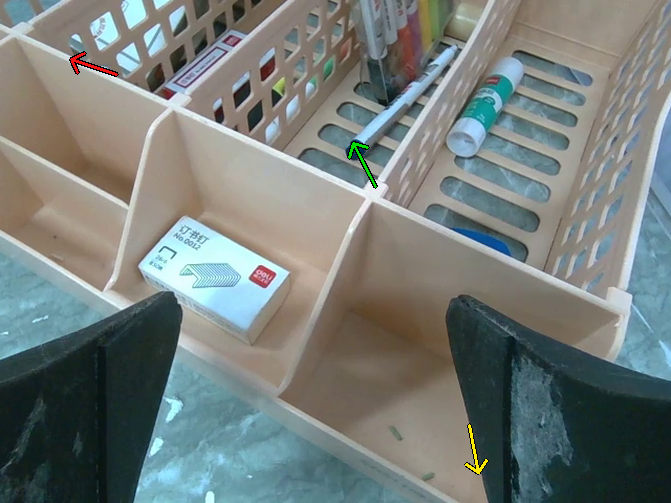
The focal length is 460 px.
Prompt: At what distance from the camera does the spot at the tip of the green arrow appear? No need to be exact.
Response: 0.27 meters.

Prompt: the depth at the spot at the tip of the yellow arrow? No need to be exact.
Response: 0.18 meters.

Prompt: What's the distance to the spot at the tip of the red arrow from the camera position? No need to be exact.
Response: 0.17 meters.

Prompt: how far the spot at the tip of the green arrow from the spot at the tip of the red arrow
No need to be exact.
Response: 0.15 meters.

